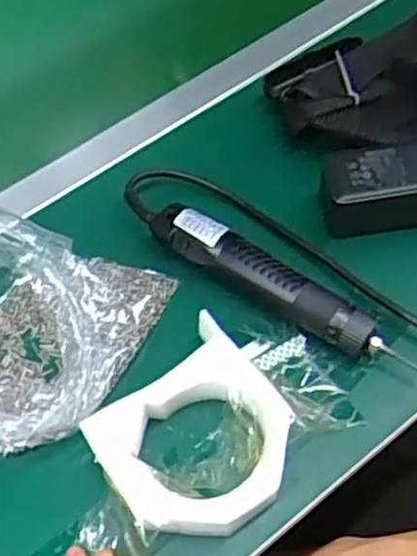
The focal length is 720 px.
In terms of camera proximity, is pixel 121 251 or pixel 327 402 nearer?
pixel 327 402

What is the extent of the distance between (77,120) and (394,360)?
3.519 feet

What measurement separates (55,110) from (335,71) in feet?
2.784

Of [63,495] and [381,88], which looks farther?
[381,88]

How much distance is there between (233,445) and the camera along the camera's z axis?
0.508 metres

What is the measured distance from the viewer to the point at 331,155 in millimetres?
611

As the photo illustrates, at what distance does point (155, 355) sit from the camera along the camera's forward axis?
56.4 centimetres

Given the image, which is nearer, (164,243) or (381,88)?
(164,243)

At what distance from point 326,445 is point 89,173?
0.352m

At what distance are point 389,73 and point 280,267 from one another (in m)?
0.230

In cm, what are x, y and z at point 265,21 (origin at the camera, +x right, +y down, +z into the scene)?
(10.2, -45.2, 132.2)

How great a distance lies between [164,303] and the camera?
0.585 meters

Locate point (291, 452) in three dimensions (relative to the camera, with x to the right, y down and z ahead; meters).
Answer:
(0.060, 0.125, 0.506)

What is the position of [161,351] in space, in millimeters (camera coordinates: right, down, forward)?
(-37, 58, 567)

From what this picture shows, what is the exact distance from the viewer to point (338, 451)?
509 mm

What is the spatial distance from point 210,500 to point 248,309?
16.0cm

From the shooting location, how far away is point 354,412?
52.4cm

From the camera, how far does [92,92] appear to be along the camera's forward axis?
141.6 cm

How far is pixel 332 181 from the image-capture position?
59.7 centimetres

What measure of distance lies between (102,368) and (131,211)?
150mm

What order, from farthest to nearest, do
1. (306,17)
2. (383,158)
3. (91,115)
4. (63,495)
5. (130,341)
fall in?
(91,115) → (306,17) → (383,158) → (130,341) → (63,495)

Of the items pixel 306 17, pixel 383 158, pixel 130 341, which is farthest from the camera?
pixel 306 17

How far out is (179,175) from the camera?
25.88 inches
